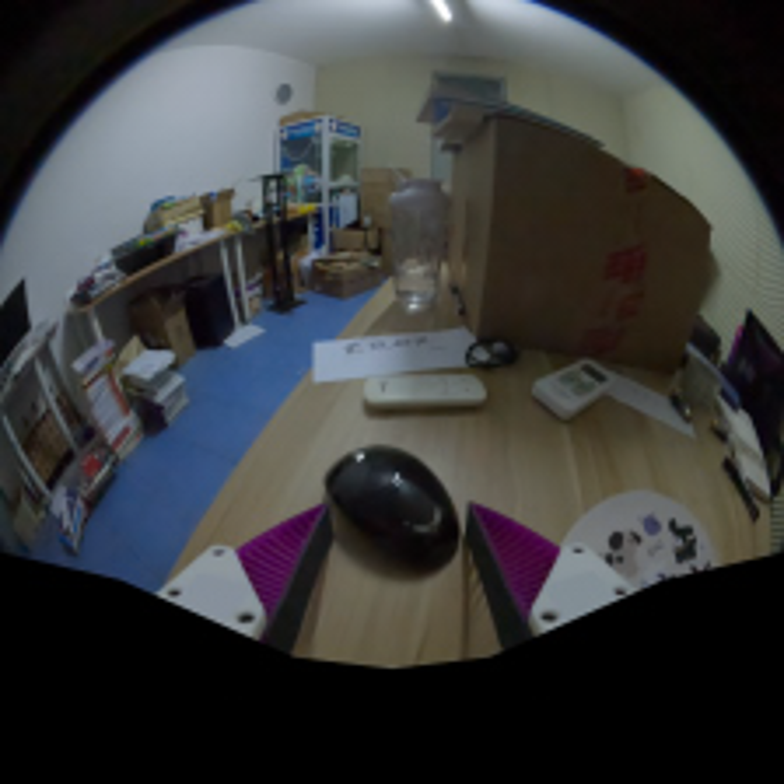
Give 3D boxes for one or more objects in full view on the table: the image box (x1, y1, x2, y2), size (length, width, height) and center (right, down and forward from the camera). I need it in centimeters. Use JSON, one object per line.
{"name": "black computer mouse", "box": [326, 444, 458, 567], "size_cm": [9.4, 5.6, 3.8], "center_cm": [0.1, 7.6, 19.0]}

